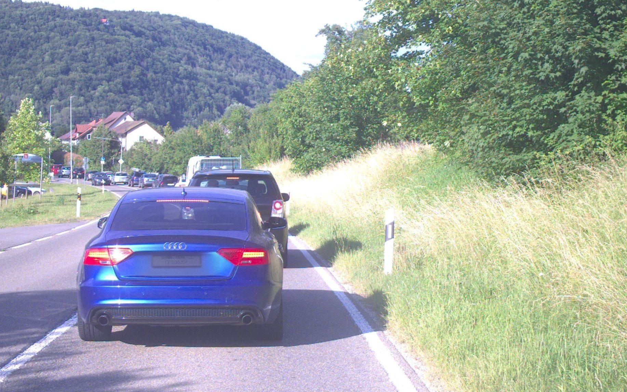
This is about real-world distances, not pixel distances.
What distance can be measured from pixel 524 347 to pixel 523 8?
15.9 meters

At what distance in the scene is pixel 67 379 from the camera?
8.70 meters

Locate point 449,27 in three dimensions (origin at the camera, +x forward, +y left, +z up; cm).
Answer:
(2935, -341, 421)

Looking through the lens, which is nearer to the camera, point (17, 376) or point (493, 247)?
point (17, 376)

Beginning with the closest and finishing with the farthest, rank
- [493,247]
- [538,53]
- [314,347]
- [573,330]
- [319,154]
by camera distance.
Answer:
[573,330] < [314,347] < [493,247] < [538,53] < [319,154]

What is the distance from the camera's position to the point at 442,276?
15.1m

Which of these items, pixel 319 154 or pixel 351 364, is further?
pixel 319 154

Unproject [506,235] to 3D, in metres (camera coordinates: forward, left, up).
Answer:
(16.04, -2.64, -0.53)

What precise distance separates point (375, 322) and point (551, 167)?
8348 millimetres

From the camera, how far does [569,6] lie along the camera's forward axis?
73.2 feet

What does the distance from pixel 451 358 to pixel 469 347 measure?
10.7 inches

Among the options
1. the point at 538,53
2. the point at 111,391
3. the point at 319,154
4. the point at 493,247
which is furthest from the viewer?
the point at 319,154

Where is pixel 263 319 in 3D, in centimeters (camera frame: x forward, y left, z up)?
(970, 41, -102)

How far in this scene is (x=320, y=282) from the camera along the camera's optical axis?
1666cm

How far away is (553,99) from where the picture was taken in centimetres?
2370

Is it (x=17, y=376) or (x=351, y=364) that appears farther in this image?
(x=351, y=364)

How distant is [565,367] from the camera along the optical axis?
7.72m

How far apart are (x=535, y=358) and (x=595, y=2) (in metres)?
16.0

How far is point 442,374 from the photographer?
8.94 m

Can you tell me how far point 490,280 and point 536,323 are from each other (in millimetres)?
4137

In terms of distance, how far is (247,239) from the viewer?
9731mm

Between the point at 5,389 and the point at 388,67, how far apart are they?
27.0 metres

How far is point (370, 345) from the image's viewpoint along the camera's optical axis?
10523mm
